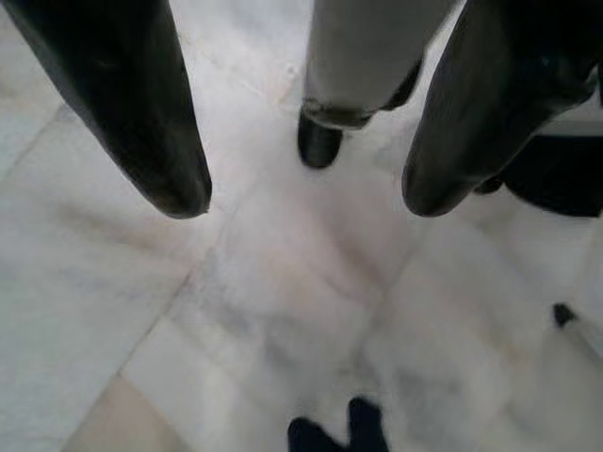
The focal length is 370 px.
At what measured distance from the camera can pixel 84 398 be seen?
0.55m

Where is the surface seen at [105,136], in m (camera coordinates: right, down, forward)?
(-0.034, -0.017, 0.065)

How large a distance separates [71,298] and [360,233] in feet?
1.46

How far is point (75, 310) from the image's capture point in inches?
21.71

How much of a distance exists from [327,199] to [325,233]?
0.05 metres

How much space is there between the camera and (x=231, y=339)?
0.57 m

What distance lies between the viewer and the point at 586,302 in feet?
1.99

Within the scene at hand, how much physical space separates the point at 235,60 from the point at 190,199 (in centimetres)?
55.8

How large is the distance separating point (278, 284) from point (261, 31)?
397mm

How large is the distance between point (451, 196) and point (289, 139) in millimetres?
516

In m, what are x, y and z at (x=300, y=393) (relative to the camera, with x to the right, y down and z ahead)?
(-0.003, 0.245, 0.569)

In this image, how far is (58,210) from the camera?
0.56 metres

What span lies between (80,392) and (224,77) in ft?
1.70

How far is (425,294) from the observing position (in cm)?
59.4

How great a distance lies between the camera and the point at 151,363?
0.56 m

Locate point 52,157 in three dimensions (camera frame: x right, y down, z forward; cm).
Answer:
(-37.5, -11.2, 55.8)

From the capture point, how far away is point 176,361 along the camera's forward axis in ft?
1.83

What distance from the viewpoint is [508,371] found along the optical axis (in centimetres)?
59.5
